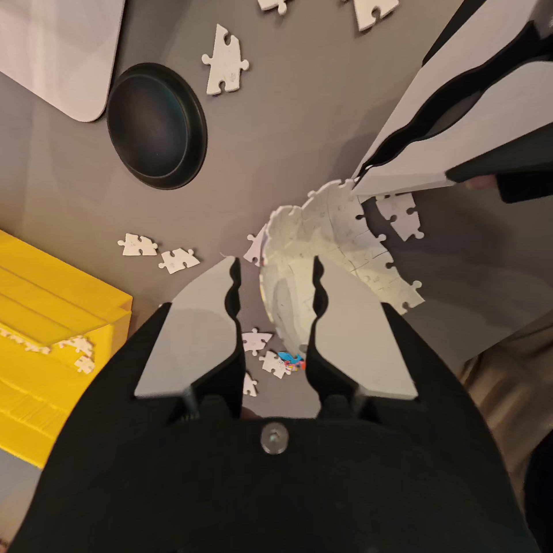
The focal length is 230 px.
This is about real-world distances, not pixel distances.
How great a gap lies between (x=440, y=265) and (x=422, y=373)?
0.543 feet

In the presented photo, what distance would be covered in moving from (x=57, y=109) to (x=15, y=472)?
898 mm

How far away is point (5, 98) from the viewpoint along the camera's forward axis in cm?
21.4

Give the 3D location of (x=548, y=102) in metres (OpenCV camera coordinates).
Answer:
(0.091, -0.058, 0.078)

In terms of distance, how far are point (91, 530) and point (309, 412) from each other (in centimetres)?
29.4

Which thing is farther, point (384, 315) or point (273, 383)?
point (273, 383)

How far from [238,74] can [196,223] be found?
12.2cm

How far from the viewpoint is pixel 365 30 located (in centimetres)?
14.9

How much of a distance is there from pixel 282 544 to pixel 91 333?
0.377 metres

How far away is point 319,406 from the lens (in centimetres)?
28.5

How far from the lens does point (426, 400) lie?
2.34 inches

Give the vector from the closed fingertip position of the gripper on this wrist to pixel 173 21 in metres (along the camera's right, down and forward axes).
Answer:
(-0.074, -0.173, 0.024)

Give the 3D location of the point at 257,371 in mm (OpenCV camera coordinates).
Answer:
(-23, 117, 283)

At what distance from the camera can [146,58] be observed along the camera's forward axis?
17.9cm

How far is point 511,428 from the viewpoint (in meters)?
0.254

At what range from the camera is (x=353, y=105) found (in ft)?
0.542

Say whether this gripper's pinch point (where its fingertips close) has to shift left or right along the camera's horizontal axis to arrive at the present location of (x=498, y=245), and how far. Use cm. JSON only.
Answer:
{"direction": "right", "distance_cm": 17.3}

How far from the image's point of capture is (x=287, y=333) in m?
0.157

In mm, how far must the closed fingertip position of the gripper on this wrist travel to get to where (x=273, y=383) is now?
202

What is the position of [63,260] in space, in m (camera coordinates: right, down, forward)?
(-0.254, -0.019, 0.276)

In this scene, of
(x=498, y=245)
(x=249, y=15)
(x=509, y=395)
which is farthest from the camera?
(x=509, y=395)

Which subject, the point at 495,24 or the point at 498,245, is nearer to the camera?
the point at 495,24

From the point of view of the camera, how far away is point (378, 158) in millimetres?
139

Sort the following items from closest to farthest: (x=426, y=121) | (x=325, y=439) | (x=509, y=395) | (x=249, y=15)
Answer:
(x=325, y=439)
(x=426, y=121)
(x=249, y=15)
(x=509, y=395)

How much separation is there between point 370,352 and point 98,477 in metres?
0.070

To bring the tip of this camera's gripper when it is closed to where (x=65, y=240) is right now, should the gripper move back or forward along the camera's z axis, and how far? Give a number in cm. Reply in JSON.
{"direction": "forward", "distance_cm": 12.1}

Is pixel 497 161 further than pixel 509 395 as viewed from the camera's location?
No
